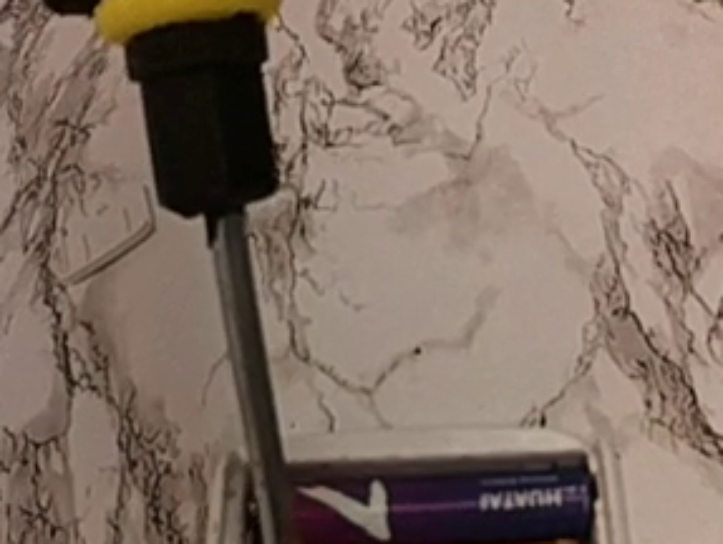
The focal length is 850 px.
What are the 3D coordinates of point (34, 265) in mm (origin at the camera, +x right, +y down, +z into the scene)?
(-159, -7, 395)

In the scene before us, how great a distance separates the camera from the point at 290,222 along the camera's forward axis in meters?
0.34

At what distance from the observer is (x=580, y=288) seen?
27.5 centimetres

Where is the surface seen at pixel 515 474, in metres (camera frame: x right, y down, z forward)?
(0.020, 0.026, 0.106)

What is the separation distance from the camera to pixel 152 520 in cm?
29.2

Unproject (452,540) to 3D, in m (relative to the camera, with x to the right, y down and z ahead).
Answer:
(0.011, 0.034, 0.103)

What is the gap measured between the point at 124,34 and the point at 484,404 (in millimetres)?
208

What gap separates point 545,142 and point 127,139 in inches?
8.34

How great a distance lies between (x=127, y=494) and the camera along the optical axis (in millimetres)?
302

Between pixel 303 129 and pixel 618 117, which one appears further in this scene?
pixel 303 129

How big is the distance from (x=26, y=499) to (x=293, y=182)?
0.17m

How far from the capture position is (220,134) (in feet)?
0.27

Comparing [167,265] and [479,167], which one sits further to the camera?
[167,265]

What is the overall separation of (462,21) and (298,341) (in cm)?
16.4

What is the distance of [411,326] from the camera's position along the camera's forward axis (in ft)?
0.96

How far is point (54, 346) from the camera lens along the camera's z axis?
0.36 metres

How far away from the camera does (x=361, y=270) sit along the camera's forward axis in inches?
12.35

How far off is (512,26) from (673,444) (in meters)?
0.20

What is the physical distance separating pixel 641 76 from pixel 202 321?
19.5cm

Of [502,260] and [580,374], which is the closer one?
[580,374]

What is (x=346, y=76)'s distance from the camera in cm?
37.5

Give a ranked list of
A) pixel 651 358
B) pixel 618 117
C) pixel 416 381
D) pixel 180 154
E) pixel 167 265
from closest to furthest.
pixel 180 154, pixel 651 358, pixel 416 381, pixel 618 117, pixel 167 265

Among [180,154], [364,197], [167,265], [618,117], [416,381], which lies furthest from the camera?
[167,265]
